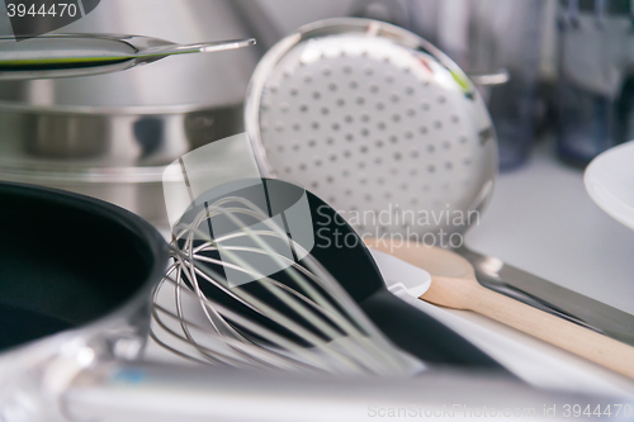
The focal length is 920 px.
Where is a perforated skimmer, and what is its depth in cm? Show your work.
Pixel: (373, 127)
Opposite edges: (261, 63), (490, 193)
Span in pixels = sqrt((490 - 261)^2 + (193 - 63)^2) = 263 px
Actual span ≈ 12.6 cm
Distance = focal length * actual span / span in pixels = 920 * 12.6 / 263 = 44.1 cm
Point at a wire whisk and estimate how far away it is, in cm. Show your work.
Pixel: (263, 298)
Opposite edges: (171, 250), (410, 371)
Span in pixels = sqrt((410 - 171)^2 + (371 - 250)^2) = 268 px
Actual span ≈ 10.9 cm
Distance = focal length * actual span / span in pixels = 920 * 10.9 / 268 = 37.4 cm
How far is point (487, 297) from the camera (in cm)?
38.5
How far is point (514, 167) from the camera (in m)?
0.567
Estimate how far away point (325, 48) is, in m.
0.442
